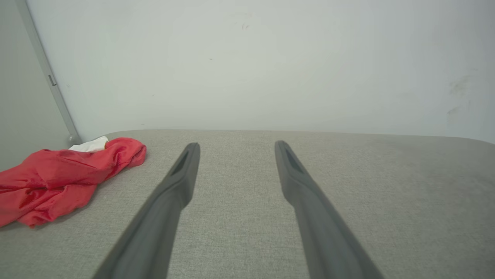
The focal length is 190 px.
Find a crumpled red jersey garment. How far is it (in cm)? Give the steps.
Location: (58, 174)
Opposite edges: (56, 151), (82, 207)
Span in pixels = √((82 - 56)² + (207 - 151)²) = 62 px
Physical span ≈ 8.5 cm
Distance = focal length × physical span / span in pixels = 190 × 8.5 / 62 = 26.0 cm
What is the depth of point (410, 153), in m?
0.393
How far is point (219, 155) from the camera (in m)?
0.378
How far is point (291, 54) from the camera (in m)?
0.587
